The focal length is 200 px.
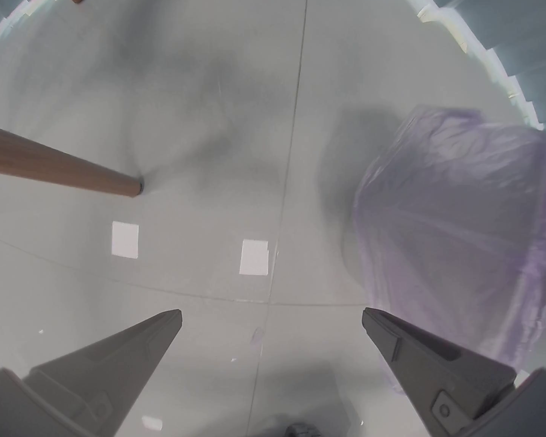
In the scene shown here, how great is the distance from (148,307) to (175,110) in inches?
11.75

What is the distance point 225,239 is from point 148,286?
0.144 m

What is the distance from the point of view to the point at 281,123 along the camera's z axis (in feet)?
0.840

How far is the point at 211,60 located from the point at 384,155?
0.305 metres

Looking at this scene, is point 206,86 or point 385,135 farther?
point 385,135

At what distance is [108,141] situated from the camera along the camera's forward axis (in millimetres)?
225

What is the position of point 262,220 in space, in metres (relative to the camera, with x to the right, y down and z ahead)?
(-0.015, 0.003, 0.268)

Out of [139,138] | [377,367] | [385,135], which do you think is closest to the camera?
[139,138]

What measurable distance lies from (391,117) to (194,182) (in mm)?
333

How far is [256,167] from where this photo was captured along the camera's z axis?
259 mm

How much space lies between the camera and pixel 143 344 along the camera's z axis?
2.35 inches

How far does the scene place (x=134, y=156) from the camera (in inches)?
9.20

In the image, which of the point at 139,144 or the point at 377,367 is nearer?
the point at 139,144

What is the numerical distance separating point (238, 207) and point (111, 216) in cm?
19.4

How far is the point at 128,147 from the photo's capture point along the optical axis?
0.231m

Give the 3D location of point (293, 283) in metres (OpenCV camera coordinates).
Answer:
(0.032, 0.099, 0.287)

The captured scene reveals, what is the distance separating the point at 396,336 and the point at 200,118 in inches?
11.66

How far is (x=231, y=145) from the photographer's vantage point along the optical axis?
0.251m

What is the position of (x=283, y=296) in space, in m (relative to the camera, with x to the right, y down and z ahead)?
(0.016, 0.119, 0.287)

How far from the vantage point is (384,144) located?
0.282m

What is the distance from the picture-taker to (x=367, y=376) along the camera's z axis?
0.338 meters

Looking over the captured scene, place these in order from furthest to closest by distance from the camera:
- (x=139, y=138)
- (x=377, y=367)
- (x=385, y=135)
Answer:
(x=377, y=367)
(x=385, y=135)
(x=139, y=138)

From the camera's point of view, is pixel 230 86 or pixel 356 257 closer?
pixel 230 86
